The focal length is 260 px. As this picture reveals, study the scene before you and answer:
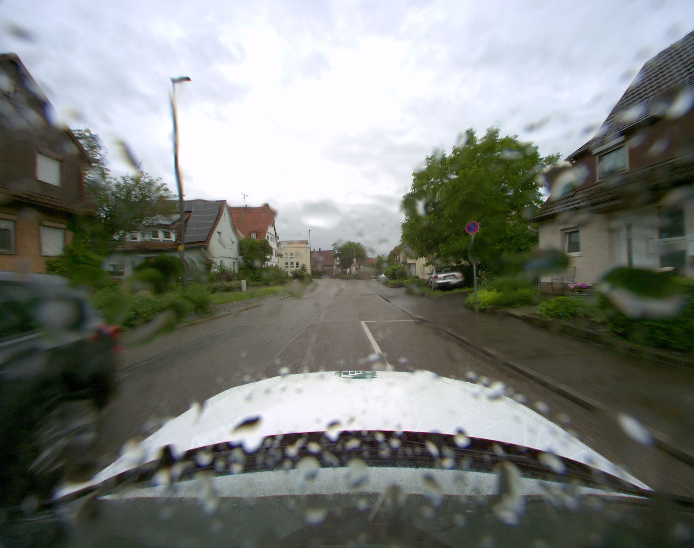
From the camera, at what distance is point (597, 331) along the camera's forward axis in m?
4.84

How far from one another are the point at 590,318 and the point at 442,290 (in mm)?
9833

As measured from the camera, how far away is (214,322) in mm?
8741

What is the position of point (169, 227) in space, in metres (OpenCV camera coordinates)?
(-15.01, -3.66, 21.42)

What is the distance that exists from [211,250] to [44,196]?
502 inches

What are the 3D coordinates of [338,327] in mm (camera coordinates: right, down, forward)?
(-379, 1571, 7541)

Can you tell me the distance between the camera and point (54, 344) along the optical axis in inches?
77.4

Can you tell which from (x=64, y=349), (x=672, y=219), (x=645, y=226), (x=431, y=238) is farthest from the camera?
(x=431, y=238)

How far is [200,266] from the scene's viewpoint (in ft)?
70.7

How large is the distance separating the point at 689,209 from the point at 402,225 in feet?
35.5

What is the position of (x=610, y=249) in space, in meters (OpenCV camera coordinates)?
(7.84, -0.69, 7.86)

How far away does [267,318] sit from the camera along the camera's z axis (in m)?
9.44

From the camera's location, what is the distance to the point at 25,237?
895 centimetres

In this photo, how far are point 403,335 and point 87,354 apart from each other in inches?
221

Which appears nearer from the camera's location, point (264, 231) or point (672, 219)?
point (672, 219)

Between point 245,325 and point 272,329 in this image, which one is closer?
point 272,329

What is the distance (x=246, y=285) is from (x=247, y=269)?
494cm

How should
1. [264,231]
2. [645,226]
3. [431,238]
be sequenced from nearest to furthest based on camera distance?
[645,226] → [431,238] → [264,231]

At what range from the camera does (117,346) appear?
8.16 ft

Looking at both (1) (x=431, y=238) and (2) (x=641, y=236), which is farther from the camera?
(1) (x=431, y=238)

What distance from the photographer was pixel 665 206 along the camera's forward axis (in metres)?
6.41

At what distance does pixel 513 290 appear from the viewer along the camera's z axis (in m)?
8.71

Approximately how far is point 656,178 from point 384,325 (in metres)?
7.80
